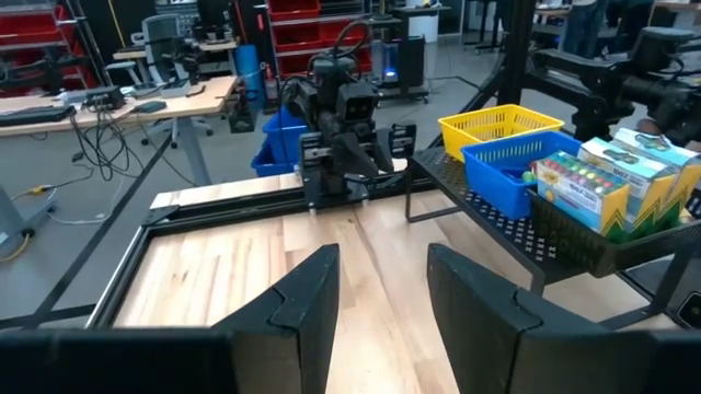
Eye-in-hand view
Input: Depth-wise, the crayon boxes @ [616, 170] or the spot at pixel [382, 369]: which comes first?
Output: the crayon boxes @ [616, 170]
